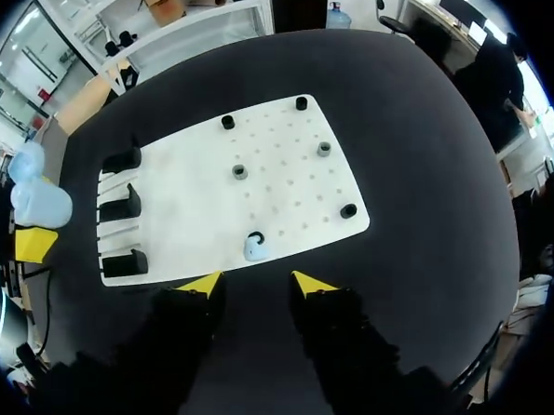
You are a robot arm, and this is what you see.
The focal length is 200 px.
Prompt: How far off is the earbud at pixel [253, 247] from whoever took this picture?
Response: around 133 mm

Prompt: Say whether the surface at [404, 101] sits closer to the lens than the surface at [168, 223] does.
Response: no

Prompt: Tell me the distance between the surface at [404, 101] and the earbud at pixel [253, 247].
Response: around 273 mm

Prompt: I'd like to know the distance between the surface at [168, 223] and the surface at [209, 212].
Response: around 46 mm

